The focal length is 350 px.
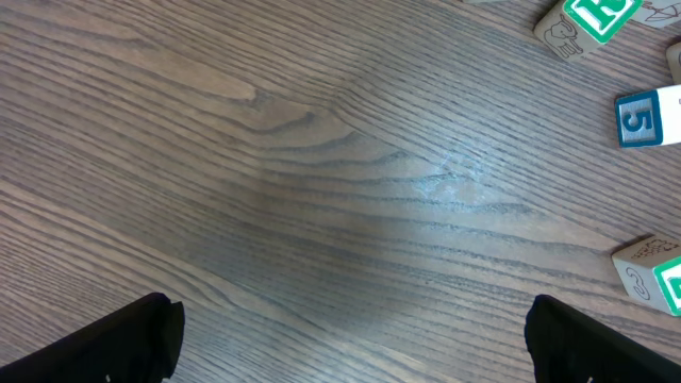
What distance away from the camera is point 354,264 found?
0.22 meters

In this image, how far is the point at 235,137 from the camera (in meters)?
0.22

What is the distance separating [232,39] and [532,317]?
8.60 inches

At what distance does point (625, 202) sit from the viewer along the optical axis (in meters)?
0.21

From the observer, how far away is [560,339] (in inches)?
2.92

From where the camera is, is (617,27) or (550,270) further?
(550,270)

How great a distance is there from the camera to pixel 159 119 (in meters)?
0.22

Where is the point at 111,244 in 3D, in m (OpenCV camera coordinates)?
(-0.154, 0.034, 0.229)

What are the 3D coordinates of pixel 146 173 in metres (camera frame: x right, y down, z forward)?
(-0.128, -0.012, 0.225)

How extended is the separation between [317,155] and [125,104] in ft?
0.43

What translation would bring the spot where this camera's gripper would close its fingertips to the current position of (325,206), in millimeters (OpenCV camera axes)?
(-10, -25, 125)

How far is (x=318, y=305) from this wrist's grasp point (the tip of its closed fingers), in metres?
0.14

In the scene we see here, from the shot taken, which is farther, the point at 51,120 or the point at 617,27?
the point at 51,120

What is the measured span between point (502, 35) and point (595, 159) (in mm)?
95

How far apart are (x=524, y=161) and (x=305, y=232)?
0.14m

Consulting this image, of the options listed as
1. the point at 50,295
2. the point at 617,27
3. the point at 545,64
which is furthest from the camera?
the point at 50,295

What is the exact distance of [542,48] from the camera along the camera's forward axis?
20.9 cm

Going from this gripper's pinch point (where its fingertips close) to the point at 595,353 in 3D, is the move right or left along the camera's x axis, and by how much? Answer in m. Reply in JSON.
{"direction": "right", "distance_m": 0.049}

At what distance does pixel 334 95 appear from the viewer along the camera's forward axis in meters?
0.22

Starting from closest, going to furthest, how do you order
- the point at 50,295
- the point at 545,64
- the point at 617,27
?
1. the point at 617,27
2. the point at 545,64
3. the point at 50,295

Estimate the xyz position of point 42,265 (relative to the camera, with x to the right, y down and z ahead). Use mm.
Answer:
(-203, 49, 232)

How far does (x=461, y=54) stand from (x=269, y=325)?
0.21 meters

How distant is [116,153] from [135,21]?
0.09 meters

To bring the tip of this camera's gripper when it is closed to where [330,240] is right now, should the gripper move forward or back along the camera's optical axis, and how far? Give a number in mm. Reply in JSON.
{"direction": "forward", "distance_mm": 126}

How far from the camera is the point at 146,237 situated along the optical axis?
227 millimetres

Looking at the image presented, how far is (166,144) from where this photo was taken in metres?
0.22
